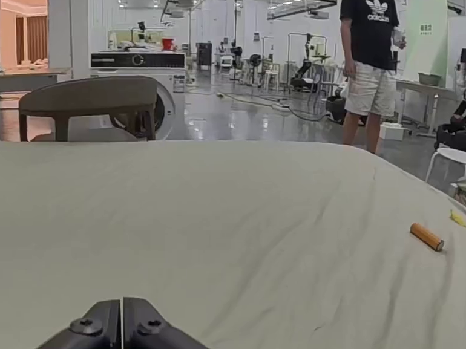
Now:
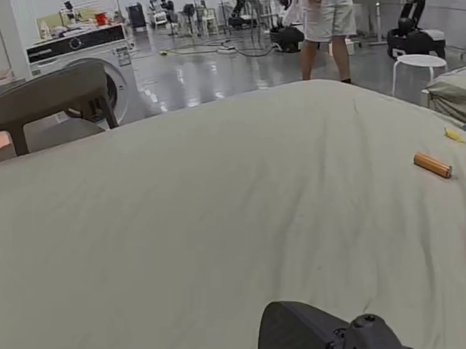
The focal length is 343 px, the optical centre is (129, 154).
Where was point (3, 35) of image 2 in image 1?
[72, 36]
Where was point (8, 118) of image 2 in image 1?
[56, 107]
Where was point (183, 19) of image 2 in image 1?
[248, 67]
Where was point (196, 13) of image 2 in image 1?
[262, 64]
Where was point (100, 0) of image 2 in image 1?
[173, 28]
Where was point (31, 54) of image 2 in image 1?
[94, 59]
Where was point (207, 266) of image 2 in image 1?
[188, 259]
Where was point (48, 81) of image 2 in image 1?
[101, 83]
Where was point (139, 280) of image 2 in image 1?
[126, 255]
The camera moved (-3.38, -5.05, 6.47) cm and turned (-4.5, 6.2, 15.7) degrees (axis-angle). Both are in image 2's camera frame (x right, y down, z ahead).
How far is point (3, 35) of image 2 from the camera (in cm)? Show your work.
In image 1: (72, 36)
Lens distortion: too large to triangulate
Estimated depth ≈ 620.4 cm
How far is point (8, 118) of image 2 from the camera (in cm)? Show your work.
In image 1: (56, 107)
Lens distortion: too large to triangulate
Estimated depth ≈ 111.5 cm
